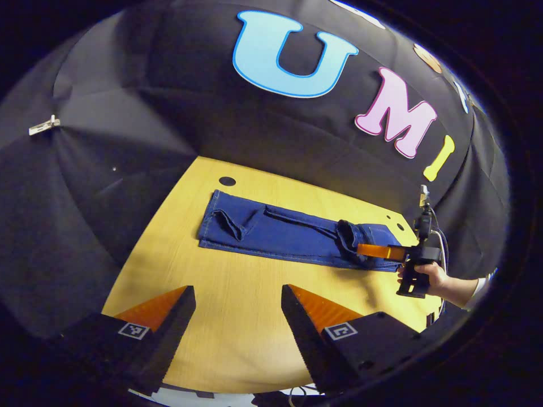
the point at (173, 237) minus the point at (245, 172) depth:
-27.4cm
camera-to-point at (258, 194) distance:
53.6cm
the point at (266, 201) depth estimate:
52.3cm
